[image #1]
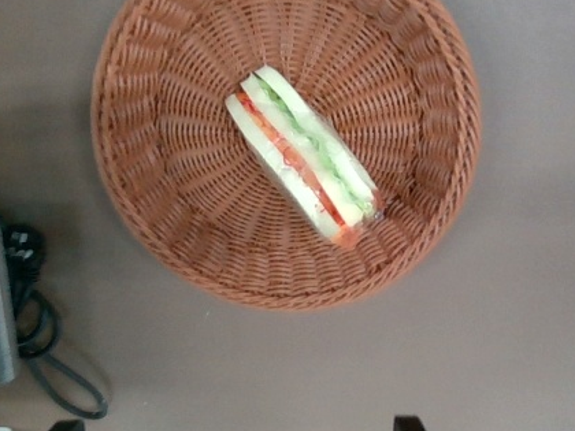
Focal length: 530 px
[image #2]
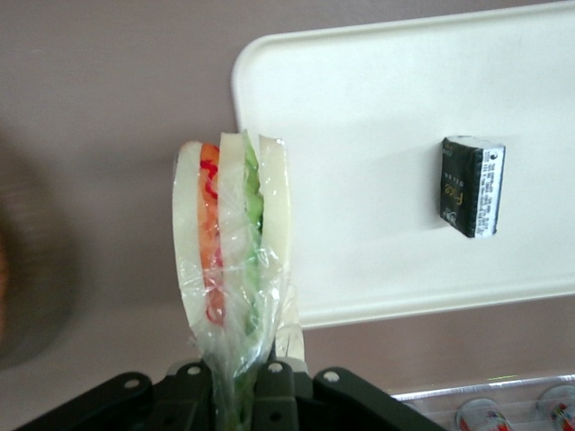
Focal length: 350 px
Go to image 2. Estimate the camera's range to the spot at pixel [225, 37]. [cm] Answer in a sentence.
The spot at pixel [225, 37] sits about 27.0cm away.
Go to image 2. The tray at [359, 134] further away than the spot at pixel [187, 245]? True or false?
true
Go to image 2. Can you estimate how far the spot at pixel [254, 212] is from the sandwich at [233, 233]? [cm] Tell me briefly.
1.2cm or so.
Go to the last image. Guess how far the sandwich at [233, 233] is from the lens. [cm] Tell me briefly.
Depth: 12.8cm.
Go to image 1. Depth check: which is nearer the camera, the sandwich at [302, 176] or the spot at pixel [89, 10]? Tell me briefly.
The sandwich at [302, 176].
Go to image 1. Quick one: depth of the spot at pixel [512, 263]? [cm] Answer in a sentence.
That's 48.8cm.
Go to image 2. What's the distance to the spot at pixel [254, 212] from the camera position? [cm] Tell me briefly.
13.2cm, roughly.
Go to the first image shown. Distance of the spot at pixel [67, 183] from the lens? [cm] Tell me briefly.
48.8cm.
